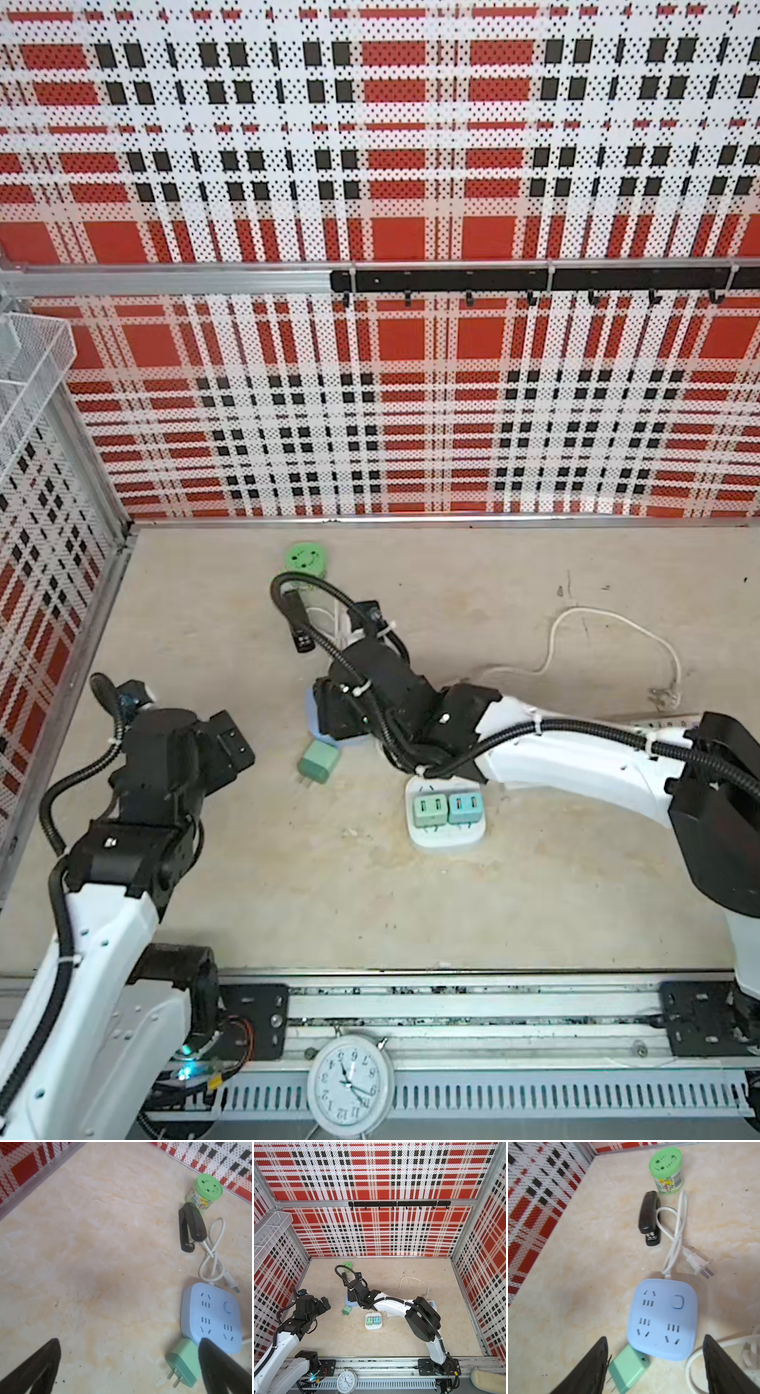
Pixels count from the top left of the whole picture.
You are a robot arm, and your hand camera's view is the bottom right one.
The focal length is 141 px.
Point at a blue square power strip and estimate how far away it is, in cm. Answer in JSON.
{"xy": [663, 1318], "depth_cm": 19.8}
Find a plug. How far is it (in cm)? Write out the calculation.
Pixel: (629, 1368)
Endpoints: (615, 1357), (639, 1379)
Span in pixels = sqrt((639 - 615)^2 + (1379 - 1357)^2) = 33 px
True span: about 4.3 cm
Depth = focal length * true span / span in pixels = 141 * 4.3 / 33 = 18.4 cm
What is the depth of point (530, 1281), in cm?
36.8
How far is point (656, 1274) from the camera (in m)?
0.26
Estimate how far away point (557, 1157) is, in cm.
44.7
